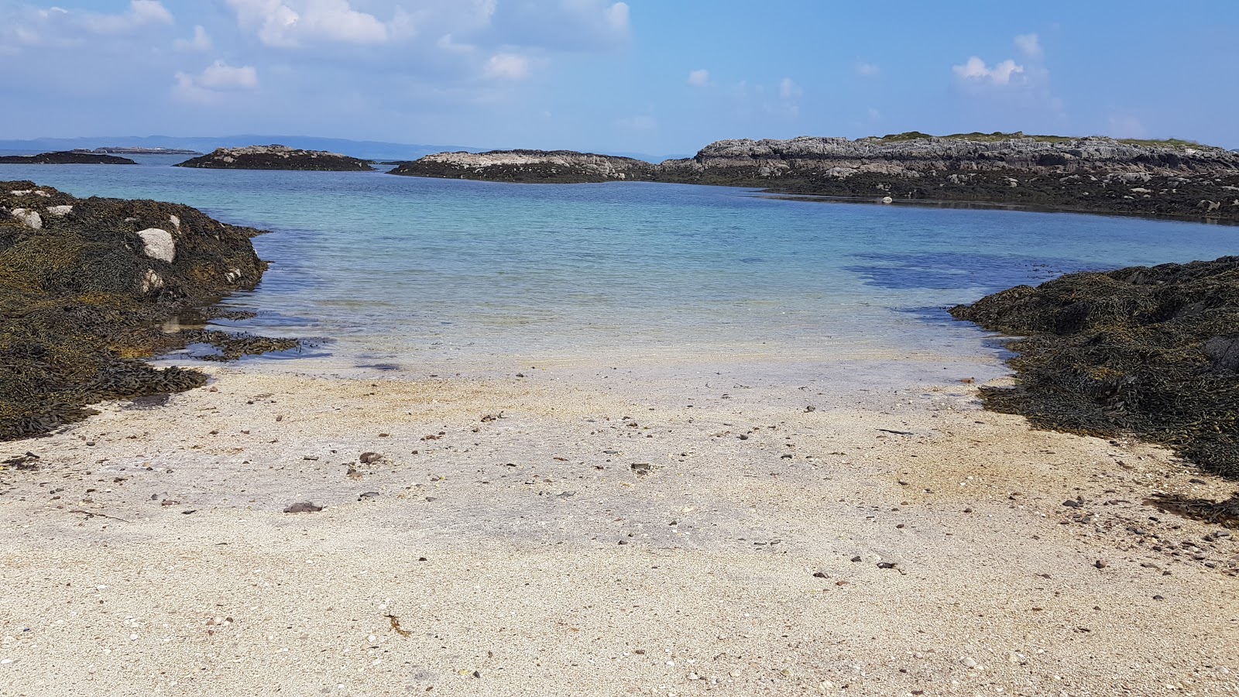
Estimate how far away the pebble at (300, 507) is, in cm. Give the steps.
Opposite edges: (283, 509), (323, 507)
Real size ≈ 27.0 cm
Size in pixels = √((323 - 283)² + (509 - 507)²) = 40 px
Focal length ≈ 830 px
Depth = focal length × real size / size in pixels = 830 × 27.0 / 40 = 560.2 cm
